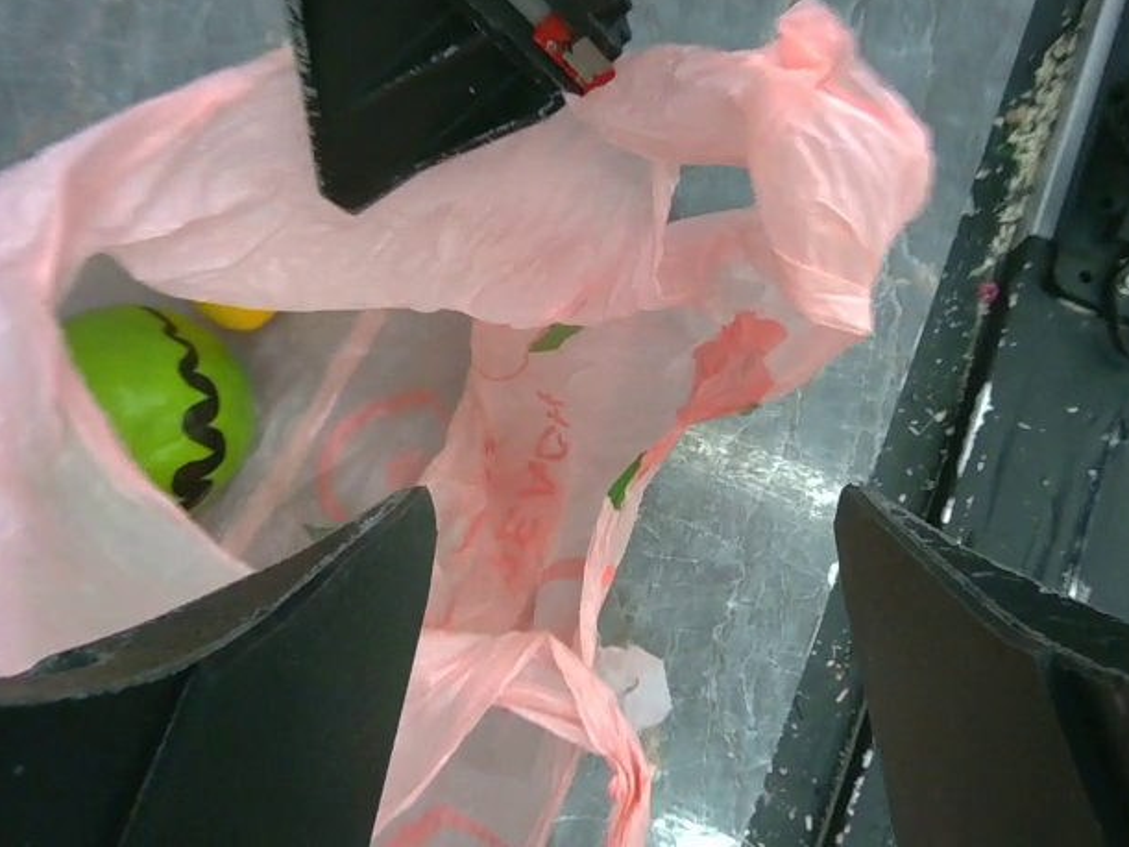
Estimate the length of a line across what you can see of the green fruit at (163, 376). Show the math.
Actual size ≈ 7.3 cm
Edge pixels: (119, 305), (229, 480)
Apparent size = √((229 - 119)² + (480 - 305)²) = 207 px
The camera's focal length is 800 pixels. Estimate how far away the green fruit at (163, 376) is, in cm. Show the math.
Depth = focal length × actual size / apparent size = 800 × 7.3 / 207 = 28.2 cm
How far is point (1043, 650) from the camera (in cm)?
7.6
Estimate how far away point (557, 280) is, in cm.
23.7
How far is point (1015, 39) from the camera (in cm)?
39.7
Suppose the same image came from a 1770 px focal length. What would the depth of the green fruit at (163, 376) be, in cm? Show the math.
Depth = focal length × actual size / apparent size = 1770 × 7.3 / 207 = 62.4 cm
